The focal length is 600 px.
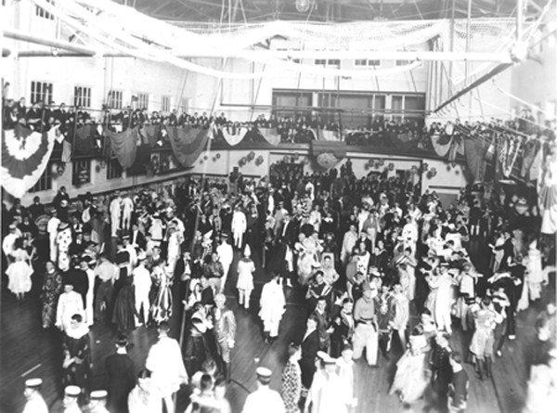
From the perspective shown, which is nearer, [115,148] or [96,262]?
[96,262]

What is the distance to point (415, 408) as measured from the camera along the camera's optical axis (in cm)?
838

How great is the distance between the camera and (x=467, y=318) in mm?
11328

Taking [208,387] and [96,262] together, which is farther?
[96,262]

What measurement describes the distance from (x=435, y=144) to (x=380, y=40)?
12.7 metres

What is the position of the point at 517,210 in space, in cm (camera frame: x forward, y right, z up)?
(1584, 633, -10)

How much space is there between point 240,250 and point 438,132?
12.8m

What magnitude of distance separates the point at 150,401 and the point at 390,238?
332 inches

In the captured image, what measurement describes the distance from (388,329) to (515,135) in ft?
34.4

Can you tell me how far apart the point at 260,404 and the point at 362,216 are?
31.4ft

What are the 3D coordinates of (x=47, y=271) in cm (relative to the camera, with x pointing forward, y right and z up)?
(1028, -397, -112)

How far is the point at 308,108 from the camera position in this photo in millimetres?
27844

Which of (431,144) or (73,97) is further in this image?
(431,144)

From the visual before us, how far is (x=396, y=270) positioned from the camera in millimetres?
11344

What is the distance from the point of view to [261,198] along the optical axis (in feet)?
61.9

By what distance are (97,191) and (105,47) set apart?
14536 millimetres

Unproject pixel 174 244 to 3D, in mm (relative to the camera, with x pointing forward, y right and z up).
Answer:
(13422, -2325, -855)

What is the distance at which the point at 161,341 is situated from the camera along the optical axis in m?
7.75

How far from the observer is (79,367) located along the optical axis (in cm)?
802

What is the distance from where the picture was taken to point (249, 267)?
12.0 m

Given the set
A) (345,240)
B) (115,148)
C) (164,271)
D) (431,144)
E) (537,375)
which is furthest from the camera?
(431,144)

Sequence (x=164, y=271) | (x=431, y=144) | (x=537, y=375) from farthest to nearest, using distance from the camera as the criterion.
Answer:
(x=431, y=144), (x=164, y=271), (x=537, y=375)

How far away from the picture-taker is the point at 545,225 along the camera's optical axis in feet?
39.4
